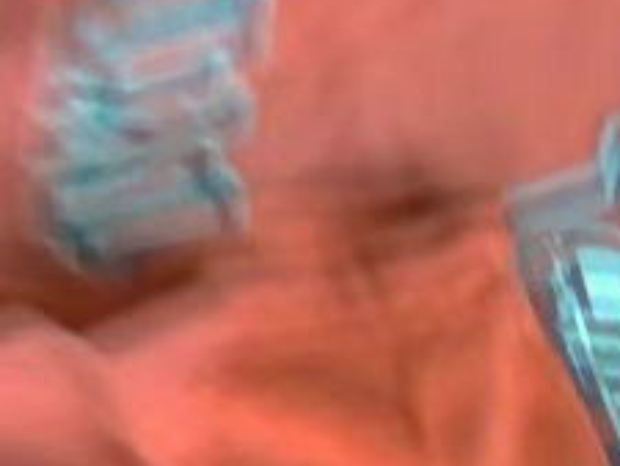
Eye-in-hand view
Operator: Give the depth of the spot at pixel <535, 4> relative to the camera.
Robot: 222 mm
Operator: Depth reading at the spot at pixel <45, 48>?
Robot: 218 mm
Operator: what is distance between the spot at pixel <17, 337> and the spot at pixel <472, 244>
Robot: 115 mm
